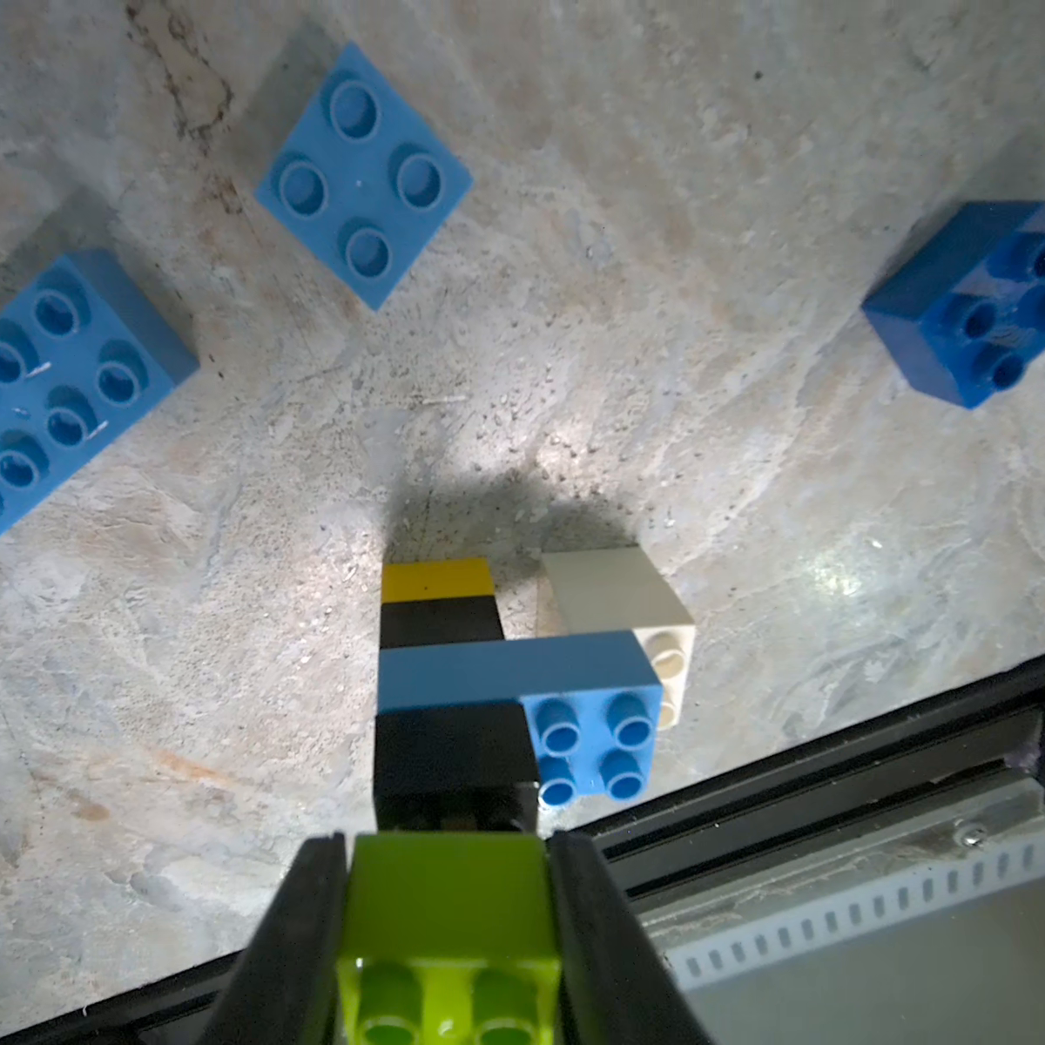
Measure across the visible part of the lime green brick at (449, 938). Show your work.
Actual span ≈ 2.6 cm
Opposite edges: (342, 938), (556, 938)
Span in the image = 556 - 342 = 214 px
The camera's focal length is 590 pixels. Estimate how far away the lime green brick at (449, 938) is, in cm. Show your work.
Depth = focal length · actual span / span in the image = 590 · 2.6 / 214 = 7.2 cm
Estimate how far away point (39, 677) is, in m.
0.186
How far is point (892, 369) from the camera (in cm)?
16.0
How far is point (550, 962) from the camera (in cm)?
6.8
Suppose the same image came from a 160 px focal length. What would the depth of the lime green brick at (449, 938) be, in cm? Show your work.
Depth = focal length · actual span / span in the image = 160 · 2.6 / 214 = 1.9 cm
